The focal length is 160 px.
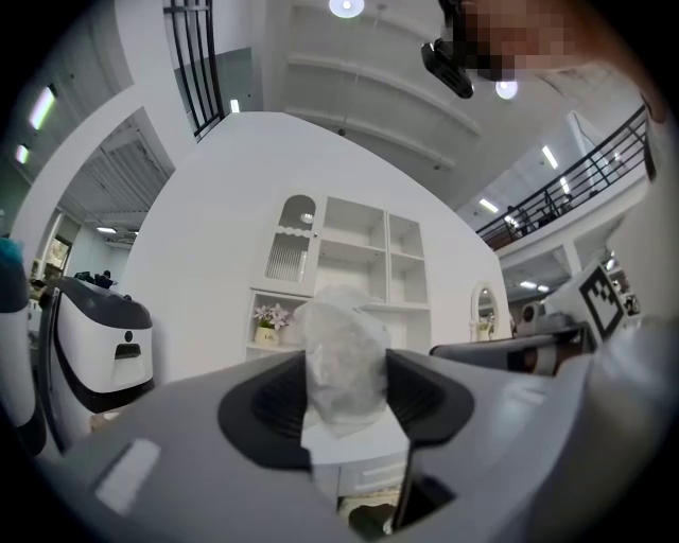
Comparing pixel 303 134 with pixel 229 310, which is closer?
pixel 229 310

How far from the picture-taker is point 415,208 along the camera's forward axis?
4.887 ft

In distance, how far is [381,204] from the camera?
53.80 inches

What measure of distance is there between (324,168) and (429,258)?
4.172 ft

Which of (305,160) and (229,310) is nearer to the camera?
(229,310)

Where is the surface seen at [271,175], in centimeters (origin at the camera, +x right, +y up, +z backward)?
(-60.2, 81.1, -117.2)

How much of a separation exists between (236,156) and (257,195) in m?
0.635

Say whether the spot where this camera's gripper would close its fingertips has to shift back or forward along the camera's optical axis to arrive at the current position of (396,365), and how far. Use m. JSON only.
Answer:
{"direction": "back", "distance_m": 0.033}

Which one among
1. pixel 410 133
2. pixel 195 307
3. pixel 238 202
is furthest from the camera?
pixel 410 133

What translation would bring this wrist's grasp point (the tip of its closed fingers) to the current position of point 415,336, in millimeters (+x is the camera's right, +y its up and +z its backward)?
(476, -383, -852)

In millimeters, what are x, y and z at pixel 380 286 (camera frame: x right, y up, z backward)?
(228, -95, -935)

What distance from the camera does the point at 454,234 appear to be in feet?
5.106

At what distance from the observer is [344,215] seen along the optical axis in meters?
1.107

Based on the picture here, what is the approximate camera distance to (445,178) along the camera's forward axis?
4270 millimetres

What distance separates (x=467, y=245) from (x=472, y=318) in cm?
84.6

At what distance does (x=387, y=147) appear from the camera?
384.1cm

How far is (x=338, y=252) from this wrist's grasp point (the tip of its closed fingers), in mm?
902

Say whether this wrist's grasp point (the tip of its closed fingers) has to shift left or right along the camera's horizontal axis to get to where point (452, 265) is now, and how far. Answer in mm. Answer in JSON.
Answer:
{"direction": "right", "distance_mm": 1074}

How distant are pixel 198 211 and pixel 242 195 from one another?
368 mm

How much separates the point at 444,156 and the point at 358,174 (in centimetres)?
484.4

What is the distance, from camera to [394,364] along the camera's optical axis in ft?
0.261

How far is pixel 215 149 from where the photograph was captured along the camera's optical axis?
116.2 centimetres

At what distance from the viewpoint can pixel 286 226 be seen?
81.6 cm

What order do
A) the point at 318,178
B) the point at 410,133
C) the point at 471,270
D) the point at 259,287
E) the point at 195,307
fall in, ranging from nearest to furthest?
1. the point at 259,287
2. the point at 195,307
3. the point at 318,178
4. the point at 471,270
5. the point at 410,133

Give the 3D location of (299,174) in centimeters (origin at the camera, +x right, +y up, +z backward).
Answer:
(-36.9, 84.2, -124.4)

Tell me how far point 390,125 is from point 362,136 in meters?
0.939

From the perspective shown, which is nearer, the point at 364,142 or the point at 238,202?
the point at 238,202
